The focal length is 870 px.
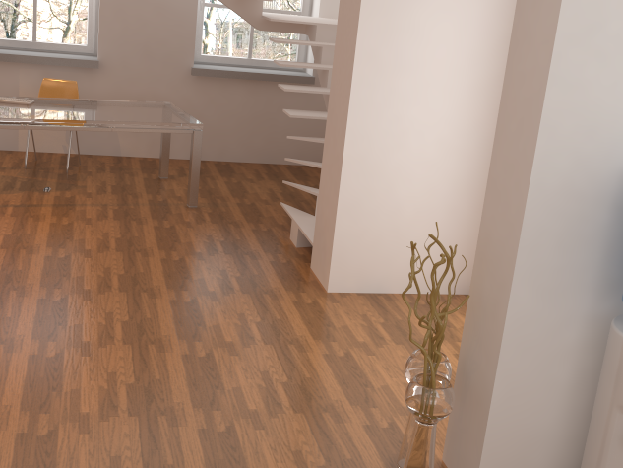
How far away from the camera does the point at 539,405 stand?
11.9 ft

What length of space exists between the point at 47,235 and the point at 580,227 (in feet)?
14.1

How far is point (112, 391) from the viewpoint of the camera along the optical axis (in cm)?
430

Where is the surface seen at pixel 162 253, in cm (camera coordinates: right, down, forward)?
(-109, 14, 638)

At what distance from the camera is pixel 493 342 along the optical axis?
356cm

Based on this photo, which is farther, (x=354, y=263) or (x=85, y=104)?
(x=85, y=104)

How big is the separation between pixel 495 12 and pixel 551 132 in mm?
2621

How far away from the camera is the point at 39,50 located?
29.9ft

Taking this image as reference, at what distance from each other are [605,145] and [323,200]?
9.82ft

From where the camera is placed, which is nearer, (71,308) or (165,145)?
(71,308)

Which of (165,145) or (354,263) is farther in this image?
(165,145)

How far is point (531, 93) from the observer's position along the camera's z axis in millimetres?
3304

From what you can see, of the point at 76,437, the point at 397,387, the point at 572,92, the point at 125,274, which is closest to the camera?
the point at 572,92

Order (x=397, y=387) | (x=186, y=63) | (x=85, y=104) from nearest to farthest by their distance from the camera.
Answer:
1. (x=397, y=387)
2. (x=85, y=104)
3. (x=186, y=63)

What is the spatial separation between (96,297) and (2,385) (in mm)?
1267

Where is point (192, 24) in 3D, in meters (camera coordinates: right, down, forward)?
(-1.24, -2.19, 9.05)

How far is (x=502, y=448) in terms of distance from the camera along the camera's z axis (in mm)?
3649

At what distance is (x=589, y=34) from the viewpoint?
3178mm

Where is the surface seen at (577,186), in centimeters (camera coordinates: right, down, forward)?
(102, -18, 336)

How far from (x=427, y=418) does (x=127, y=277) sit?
9.60 ft

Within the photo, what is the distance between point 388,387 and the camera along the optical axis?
467cm

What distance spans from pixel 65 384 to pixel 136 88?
535cm

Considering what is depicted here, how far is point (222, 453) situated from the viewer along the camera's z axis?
3.87 m
